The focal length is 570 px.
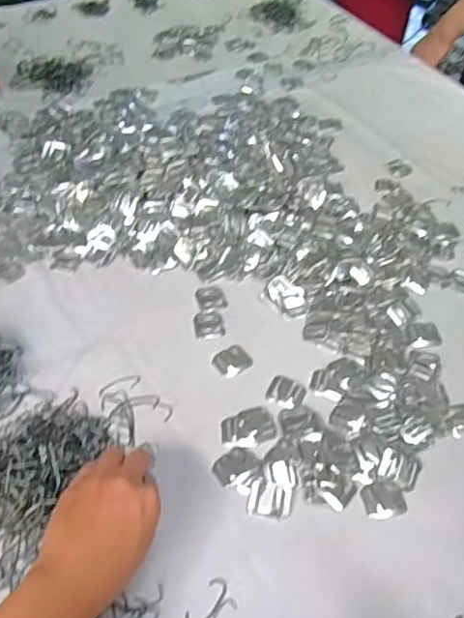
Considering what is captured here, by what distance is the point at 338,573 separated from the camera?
0.457 meters

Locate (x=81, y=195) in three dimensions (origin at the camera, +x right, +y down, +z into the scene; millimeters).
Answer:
(-189, -143, 723)

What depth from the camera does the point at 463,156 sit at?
33.49 inches

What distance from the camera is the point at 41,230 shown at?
70.1 cm

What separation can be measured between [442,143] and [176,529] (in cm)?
69.3

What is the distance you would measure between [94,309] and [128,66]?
555 mm

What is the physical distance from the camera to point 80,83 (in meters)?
0.952

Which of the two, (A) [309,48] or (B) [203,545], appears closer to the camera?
(B) [203,545]

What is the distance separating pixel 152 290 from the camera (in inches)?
25.87

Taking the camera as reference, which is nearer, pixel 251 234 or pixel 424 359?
pixel 424 359

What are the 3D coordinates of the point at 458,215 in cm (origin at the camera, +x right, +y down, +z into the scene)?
(30.5, -12.6, 75.9)

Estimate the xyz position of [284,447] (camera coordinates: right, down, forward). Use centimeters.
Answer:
(4.8, 12.5, 52.1)

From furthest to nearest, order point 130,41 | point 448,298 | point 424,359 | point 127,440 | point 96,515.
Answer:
point 130,41 > point 448,298 > point 424,359 > point 127,440 > point 96,515

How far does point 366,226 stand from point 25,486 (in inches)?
18.71

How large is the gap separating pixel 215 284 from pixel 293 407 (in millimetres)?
181

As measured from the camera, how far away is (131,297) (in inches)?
25.59

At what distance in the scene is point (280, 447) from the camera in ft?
1.713

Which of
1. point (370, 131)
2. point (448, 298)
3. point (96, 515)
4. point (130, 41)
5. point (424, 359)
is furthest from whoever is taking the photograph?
point (130, 41)

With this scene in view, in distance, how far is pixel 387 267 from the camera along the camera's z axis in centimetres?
66.5

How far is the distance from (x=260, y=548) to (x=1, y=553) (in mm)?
206

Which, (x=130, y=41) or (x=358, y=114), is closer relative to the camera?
(x=358, y=114)

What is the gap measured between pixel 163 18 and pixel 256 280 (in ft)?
2.405

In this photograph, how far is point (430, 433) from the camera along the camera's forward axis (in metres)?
0.538
